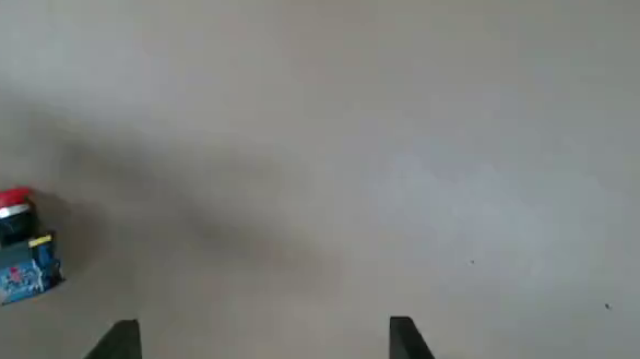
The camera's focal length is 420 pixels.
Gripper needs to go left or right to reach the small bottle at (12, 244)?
Left
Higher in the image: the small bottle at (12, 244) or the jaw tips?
The small bottle at (12, 244)
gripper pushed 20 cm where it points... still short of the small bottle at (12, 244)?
No
